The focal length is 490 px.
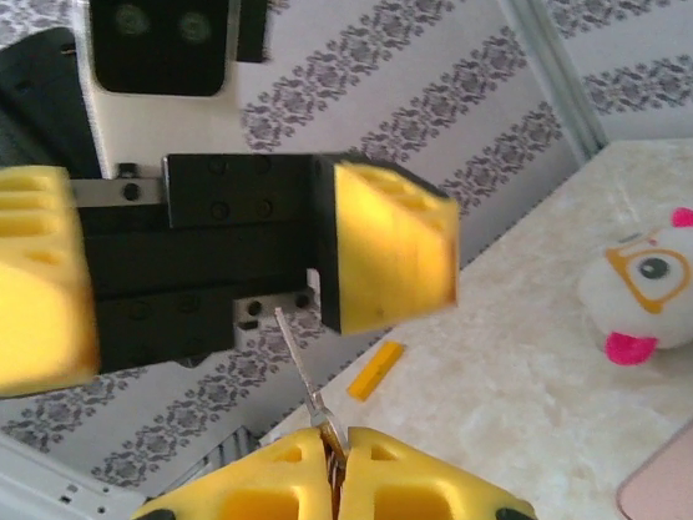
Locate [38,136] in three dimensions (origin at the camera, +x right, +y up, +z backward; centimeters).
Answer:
(-13.1, 5.2, -20.2)

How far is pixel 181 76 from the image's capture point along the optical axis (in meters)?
0.155

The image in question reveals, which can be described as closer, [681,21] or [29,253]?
[29,253]

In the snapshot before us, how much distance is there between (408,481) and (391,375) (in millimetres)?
581

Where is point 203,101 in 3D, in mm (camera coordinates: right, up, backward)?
(-48, 53, -164)

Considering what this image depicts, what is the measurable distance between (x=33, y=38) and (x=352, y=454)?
0.217 metres

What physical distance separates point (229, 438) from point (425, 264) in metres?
0.711

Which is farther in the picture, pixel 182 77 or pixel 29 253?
pixel 182 77

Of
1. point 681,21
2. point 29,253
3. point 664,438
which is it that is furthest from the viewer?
point 681,21

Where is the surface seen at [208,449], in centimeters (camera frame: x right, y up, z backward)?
(-21.6, -29.7, -75.2)

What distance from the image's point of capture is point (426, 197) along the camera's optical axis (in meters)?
0.149

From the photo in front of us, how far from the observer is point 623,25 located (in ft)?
2.154

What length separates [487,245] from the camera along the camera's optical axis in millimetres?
827

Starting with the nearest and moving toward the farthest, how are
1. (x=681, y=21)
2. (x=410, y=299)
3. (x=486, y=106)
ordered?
1. (x=410, y=299)
2. (x=681, y=21)
3. (x=486, y=106)

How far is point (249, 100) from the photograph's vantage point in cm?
67.3

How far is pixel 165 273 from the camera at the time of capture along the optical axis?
157mm

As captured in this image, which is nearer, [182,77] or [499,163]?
[182,77]

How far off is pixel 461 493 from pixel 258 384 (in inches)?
28.47

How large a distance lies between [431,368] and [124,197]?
50.3cm

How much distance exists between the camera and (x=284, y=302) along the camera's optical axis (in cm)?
18.5

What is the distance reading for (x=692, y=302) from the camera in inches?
15.00

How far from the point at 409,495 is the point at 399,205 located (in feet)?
0.279

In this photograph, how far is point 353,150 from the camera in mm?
730
